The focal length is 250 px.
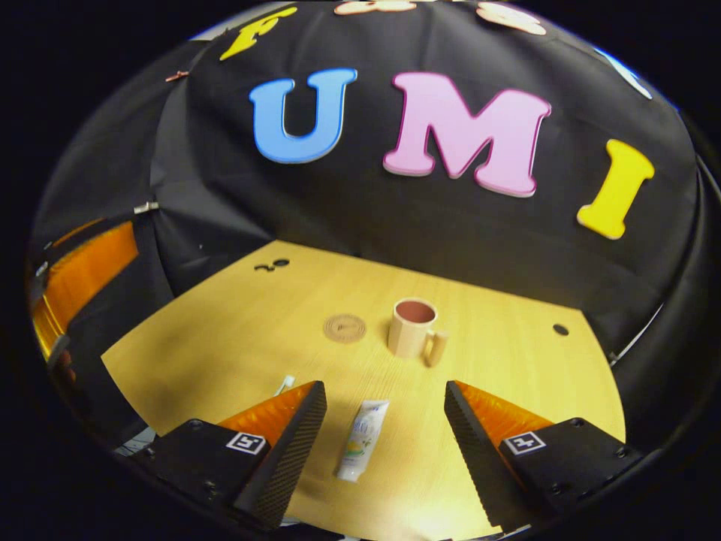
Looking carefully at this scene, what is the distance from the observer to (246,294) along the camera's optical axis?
22.62 inches

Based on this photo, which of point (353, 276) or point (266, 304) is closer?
point (266, 304)

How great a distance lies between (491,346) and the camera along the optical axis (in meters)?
0.425

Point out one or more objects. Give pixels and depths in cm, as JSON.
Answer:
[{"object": "table", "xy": [504, 376], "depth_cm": 34.6}, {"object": "toothpaste", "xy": [361, 439], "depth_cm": 24.7}, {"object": "cup", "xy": [414, 327], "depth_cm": 36.1}, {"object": "coaster", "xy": [345, 327], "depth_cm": 48.1}, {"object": "toothbrush", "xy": [285, 385], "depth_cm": 33.5}]

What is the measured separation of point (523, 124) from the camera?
33.5 centimetres

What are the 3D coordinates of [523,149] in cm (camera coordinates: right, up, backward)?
(34.2, 30.4, -37.2)

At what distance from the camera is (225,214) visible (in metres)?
0.762

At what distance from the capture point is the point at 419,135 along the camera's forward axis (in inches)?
17.44

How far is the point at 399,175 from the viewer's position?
0.521 m

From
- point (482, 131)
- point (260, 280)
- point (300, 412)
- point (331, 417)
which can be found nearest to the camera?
point (300, 412)

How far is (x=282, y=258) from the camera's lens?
2.564 ft

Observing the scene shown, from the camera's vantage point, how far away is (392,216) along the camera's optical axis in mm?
604

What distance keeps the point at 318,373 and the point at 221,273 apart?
0.501 metres

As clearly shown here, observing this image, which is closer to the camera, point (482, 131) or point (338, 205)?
point (482, 131)

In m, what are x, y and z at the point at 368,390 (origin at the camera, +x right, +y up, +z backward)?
(0.008, -0.214, -0.338)

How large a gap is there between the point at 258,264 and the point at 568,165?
0.919 m

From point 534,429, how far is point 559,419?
372mm

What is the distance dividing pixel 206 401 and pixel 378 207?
2.004 ft
